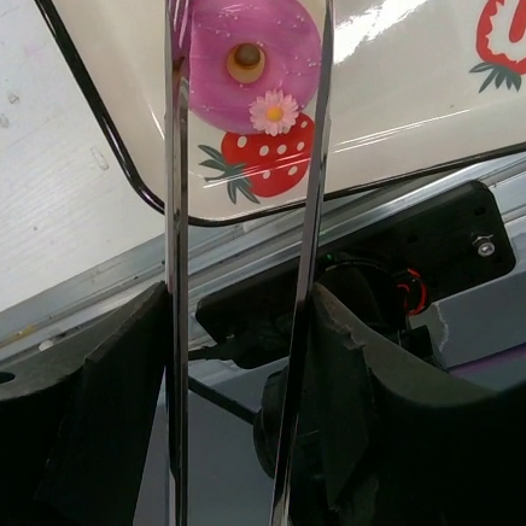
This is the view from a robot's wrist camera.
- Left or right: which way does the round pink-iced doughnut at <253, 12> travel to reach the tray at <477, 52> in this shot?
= right
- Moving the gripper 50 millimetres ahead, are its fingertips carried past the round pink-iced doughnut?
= No.
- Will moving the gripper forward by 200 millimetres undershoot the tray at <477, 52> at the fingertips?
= No.
